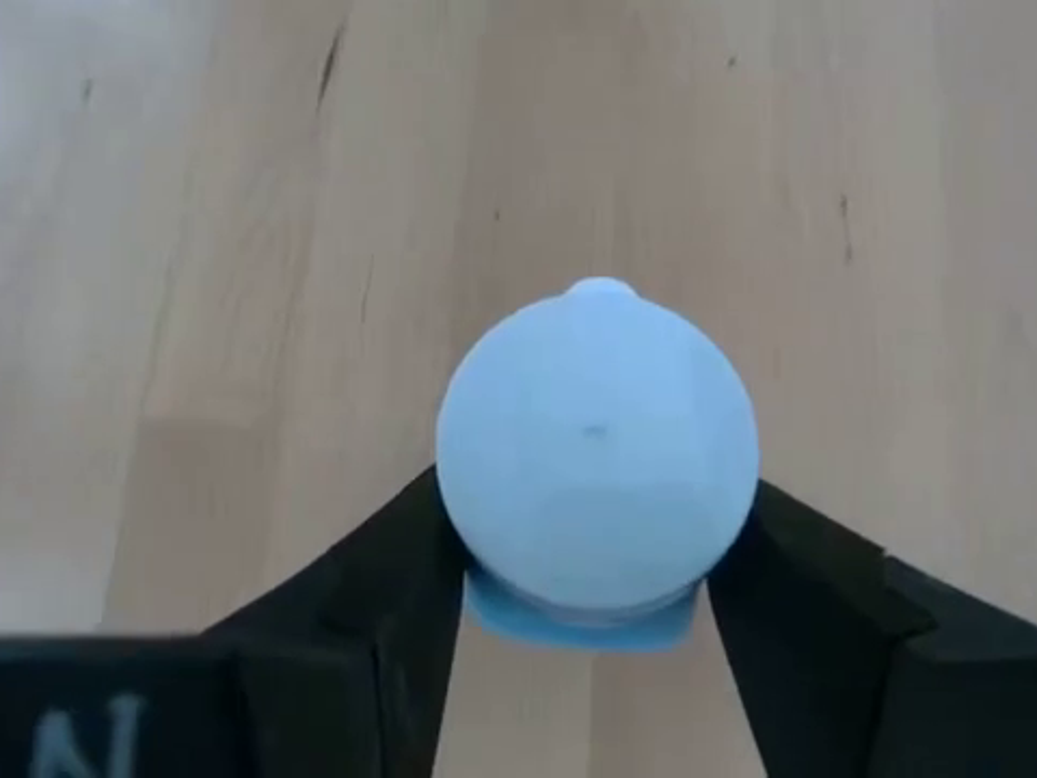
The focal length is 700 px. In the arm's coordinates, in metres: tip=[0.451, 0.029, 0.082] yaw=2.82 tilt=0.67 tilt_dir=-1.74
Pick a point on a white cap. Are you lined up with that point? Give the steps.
White cap: pixel (472, 519)
Spot straight below the gripper: (581, 504)
Gap right in the image ≈ -0.012 m
Gap up in the image ≈ -0.005 m
Image right, in the arm's axes = (cos(yaw), sin(yaw)) = (cos(2.82), sin(2.82)) = (-0.949, 0.316)
Image up, in the arm's axes = (-sin(yaw), cos(yaw)) = (-0.316, -0.949)
Move = gap right · image right + gap up · image up = -0.012 · (-0.949, 0.316) + (-0.005) · (-0.316, -0.949) = (0.013, 0.001) m
Target = tip + move = (0.451, 0.029) + (0.013, 0.001) = (0.464, 0.030) m
Length of the move = √(0.013² + 0.001²) = 0.013 m
Lined up (within 0.02 m)? 0.013 < 0.02, so yes
